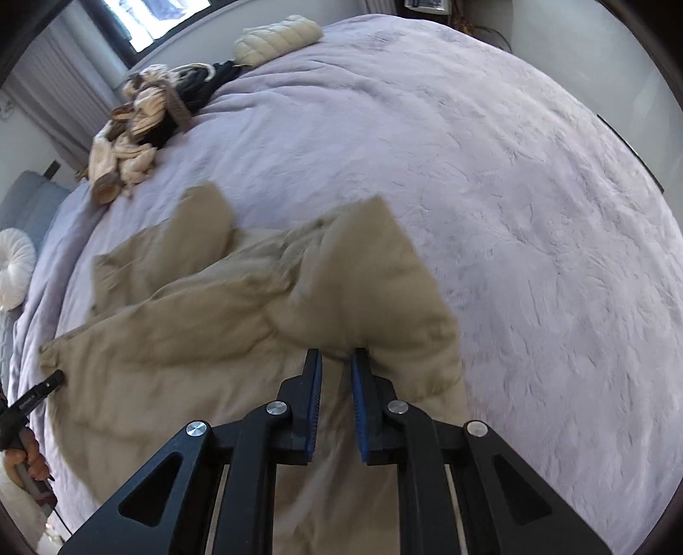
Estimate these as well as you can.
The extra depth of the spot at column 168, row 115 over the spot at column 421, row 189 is 0.224 metres.
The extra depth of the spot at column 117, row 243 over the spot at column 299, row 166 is 0.112 metres.
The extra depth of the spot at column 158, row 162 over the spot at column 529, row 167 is 0.281 metres.
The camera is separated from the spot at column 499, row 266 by 0.174 metres.
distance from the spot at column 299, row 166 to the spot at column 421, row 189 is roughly 0.146 metres
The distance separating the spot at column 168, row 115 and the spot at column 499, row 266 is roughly 0.741 metres.
